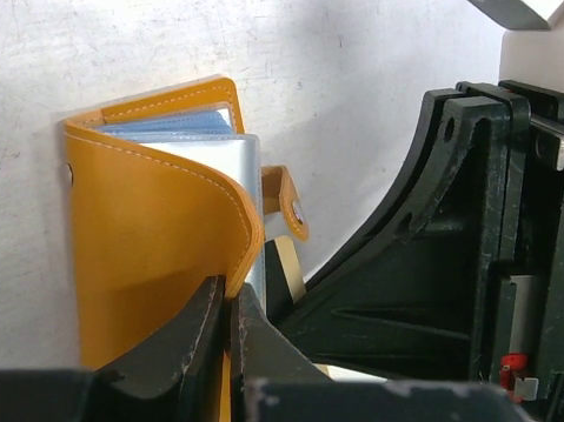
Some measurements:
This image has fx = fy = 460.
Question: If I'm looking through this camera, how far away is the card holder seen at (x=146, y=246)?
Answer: 13.9 cm

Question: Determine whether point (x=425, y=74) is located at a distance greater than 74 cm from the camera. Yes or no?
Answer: no

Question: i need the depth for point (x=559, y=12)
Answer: 13.7 cm

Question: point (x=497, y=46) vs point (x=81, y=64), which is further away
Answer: point (x=497, y=46)

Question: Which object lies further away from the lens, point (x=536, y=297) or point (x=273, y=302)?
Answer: point (x=273, y=302)

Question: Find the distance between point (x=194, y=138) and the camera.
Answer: 15.4 cm

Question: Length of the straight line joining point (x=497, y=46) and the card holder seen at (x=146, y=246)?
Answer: 34.9 cm

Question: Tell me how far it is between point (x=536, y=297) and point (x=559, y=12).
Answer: 8.1 cm

